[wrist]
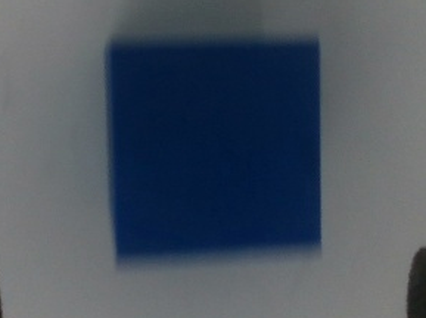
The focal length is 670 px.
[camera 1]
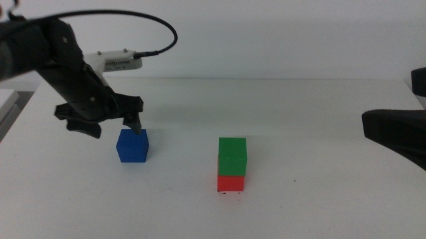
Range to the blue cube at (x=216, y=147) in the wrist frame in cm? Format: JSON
{"estimate_cm": 16.0}
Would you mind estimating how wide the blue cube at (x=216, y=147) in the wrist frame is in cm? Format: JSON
{"estimate_cm": 5.2}
